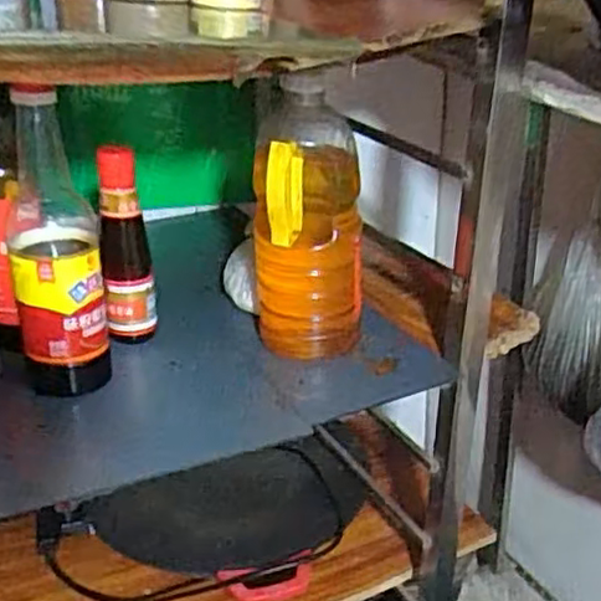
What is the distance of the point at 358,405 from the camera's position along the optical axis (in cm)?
76.1

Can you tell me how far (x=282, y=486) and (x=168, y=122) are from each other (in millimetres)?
507

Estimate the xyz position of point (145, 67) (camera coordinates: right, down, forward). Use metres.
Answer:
(-0.105, -0.158, 0.587)

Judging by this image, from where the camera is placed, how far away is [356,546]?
103.1 cm

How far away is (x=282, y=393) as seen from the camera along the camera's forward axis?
775 mm

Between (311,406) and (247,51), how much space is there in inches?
12.58

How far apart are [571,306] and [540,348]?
0.08 metres

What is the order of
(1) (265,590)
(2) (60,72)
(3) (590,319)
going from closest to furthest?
(2) (60,72) < (1) (265,590) < (3) (590,319)

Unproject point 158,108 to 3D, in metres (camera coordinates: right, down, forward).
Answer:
(-0.183, -0.246, 1.106)

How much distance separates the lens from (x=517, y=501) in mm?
1289

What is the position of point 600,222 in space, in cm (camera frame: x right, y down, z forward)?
(35.6, -9.2, 95.2)

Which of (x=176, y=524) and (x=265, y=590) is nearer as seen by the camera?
(x=265, y=590)

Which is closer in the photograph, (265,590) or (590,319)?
(265,590)

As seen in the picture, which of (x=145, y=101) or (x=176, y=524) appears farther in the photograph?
(x=145, y=101)

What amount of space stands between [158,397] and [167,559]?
1.001 feet

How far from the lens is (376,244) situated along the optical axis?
971 millimetres

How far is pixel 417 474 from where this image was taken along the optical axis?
1101mm

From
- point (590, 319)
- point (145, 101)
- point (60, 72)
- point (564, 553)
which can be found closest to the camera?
point (60, 72)

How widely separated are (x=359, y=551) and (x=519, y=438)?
0.34 metres

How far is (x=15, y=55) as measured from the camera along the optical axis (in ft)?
1.71

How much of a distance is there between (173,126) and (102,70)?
0.56m

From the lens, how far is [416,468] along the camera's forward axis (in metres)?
1.11

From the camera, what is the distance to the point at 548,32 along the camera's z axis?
2.750ft
